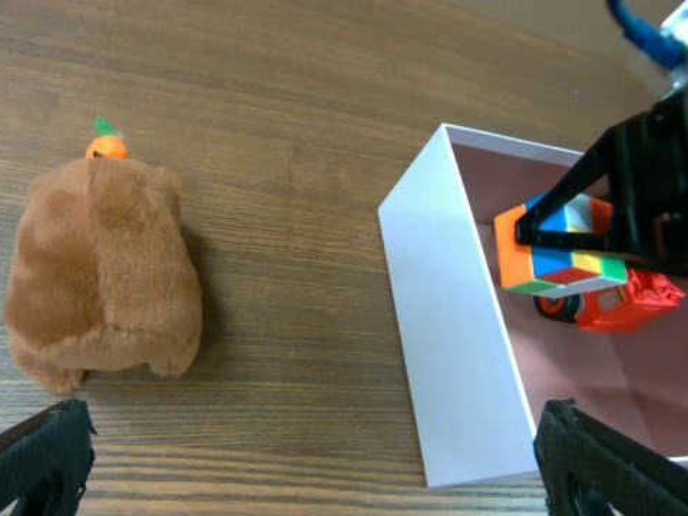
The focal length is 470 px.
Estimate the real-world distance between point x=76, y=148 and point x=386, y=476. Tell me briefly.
approx 0.27 m
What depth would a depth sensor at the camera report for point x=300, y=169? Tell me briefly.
That's 0.34 m.
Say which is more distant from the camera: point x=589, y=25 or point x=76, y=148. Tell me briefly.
Point x=589, y=25, it's more distant.
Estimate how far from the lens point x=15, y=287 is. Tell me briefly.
About 0.17 m from the camera.
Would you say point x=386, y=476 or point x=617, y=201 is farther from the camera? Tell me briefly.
It would be point x=386, y=476.
